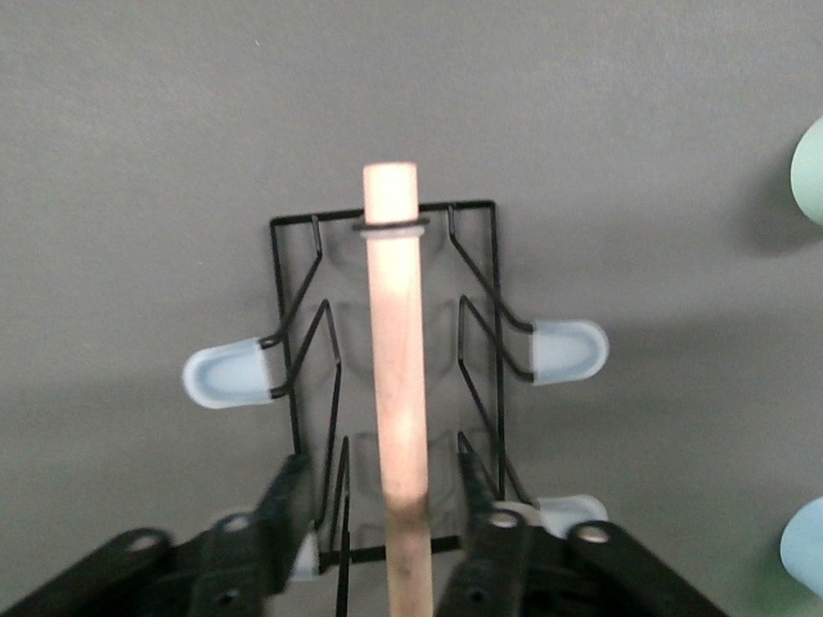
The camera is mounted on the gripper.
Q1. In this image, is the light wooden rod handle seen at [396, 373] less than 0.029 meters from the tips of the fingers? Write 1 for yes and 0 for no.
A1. 0

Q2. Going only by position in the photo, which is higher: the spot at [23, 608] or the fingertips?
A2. the fingertips

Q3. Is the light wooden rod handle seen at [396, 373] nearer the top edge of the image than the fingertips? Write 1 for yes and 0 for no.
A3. 1

